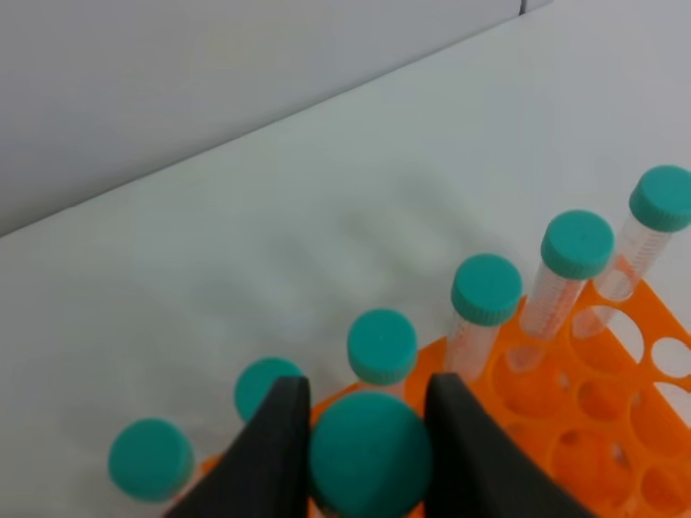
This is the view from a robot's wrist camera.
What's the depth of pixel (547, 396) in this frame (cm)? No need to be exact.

26 centimetres

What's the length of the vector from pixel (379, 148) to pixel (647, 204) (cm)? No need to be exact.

20 centimetres

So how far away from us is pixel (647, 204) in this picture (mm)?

217 millimetres

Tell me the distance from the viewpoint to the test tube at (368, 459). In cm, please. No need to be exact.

10 centimetres

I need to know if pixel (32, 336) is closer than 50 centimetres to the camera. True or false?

true

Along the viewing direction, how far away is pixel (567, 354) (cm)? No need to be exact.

26 centimetres

